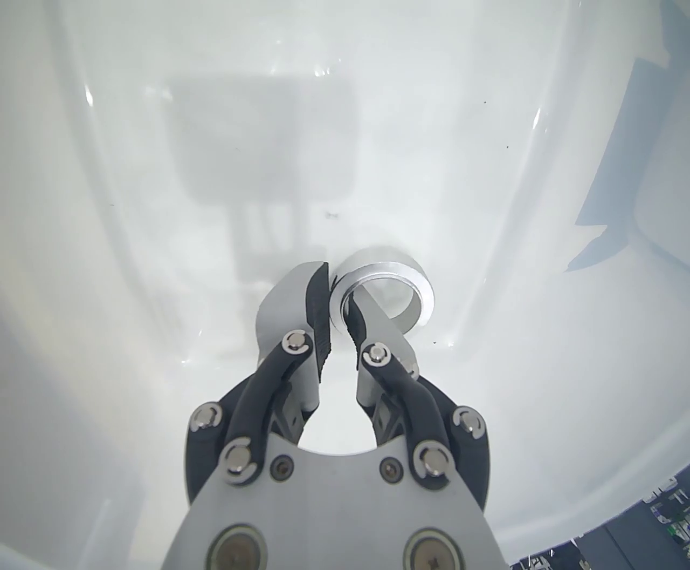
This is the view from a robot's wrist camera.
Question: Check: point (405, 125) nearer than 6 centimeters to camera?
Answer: no

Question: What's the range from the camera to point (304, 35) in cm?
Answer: Close to 7.9 centimeters.

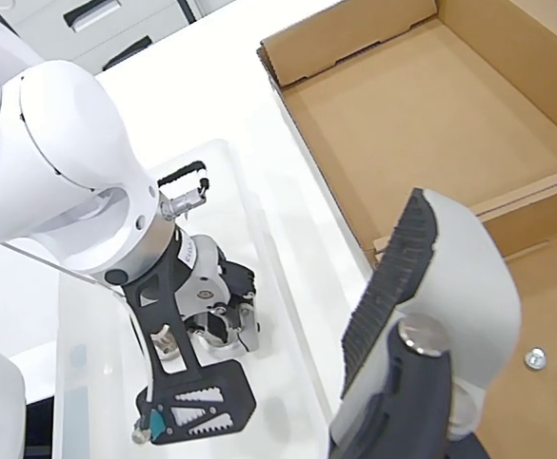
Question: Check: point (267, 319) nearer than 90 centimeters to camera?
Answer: yes

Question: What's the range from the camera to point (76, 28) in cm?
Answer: Close to 95.5 centimeters.

